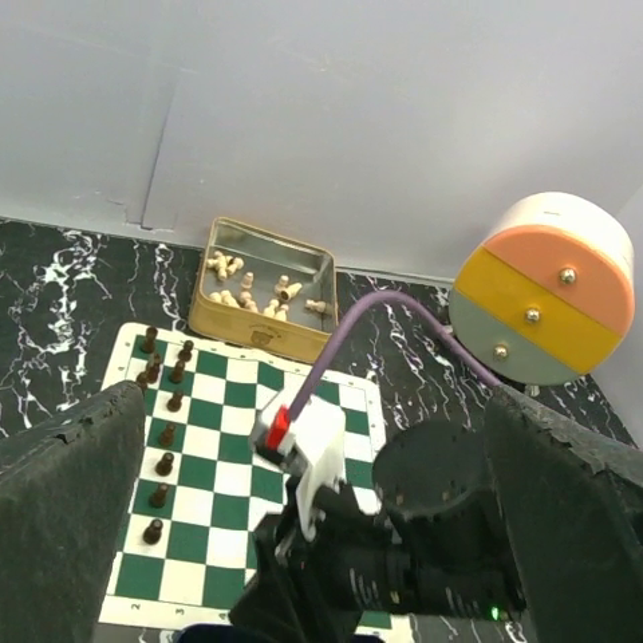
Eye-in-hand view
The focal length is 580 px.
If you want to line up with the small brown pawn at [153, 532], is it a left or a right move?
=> left
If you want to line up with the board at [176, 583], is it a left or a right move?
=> left
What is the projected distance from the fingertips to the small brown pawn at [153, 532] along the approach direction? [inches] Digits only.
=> 4.2
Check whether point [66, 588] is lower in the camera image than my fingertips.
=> yes
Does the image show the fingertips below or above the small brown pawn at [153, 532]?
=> above
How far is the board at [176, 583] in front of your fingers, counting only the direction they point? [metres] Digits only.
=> 0.068
